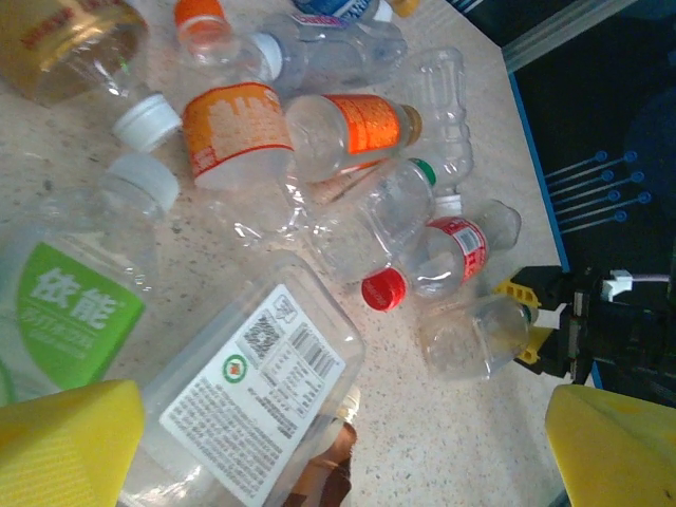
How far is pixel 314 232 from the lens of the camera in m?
0.291

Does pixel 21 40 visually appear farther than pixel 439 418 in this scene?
No

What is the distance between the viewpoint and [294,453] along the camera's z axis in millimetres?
190

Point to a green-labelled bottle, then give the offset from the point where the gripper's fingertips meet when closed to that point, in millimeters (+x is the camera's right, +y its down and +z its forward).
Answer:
(69, 318), offset (-94, -12, 47)

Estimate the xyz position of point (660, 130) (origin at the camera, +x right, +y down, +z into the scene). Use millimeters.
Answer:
(512, -194, 645)

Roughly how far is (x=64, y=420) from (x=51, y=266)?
0.090 m

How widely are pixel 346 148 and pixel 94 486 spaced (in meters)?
0.229

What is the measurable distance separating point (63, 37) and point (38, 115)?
0.055 meters

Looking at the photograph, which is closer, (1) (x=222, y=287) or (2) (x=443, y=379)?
(1) (x=222, y=287)

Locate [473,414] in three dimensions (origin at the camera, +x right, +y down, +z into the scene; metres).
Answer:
(0.129, 0.153, 0.388)

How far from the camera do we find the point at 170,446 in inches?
6.25

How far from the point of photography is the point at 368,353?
316mm

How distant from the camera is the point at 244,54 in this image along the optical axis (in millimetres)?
246

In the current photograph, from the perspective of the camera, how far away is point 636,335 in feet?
1.148

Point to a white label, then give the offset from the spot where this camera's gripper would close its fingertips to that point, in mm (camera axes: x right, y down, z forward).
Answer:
(265, 386), offset (-35, 28, 98)

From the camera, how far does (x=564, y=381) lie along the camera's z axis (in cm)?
54.3

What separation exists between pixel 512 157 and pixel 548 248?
0.156m

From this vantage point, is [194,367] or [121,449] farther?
[194,367]

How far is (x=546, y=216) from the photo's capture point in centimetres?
69.3
